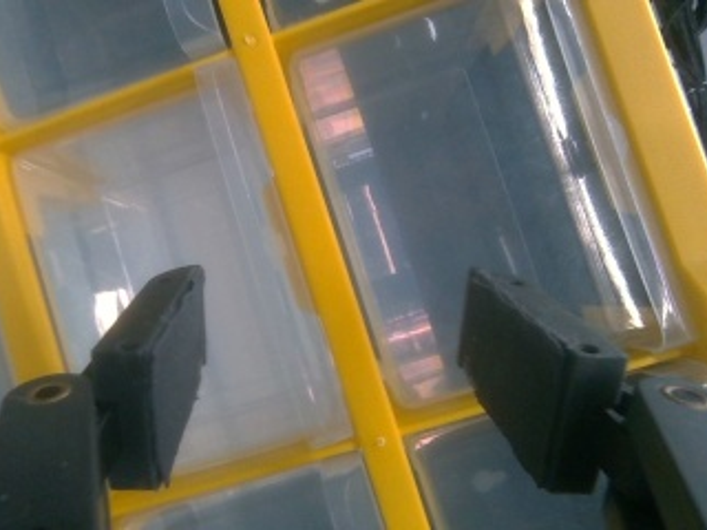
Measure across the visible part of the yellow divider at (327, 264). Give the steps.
Actual size: about 1.1 cm
Opposite edges: (306, 271), (344, 259)
Apparent size = sqrt((344 - 306)^2 + (271 - 259)^2) = 40 px
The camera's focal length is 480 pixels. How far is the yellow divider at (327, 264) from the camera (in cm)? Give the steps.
Distance = focal length * actual size / apparent size = 480 * 1.1 / 40 = 13.2 cm
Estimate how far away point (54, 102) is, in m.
0.16
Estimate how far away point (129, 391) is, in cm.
7.2
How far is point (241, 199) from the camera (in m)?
0.14
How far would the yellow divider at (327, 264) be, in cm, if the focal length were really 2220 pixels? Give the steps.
Distance = focal length * actual size / apparent size = 2220 * 1.1 / 40 = 61.0 cm
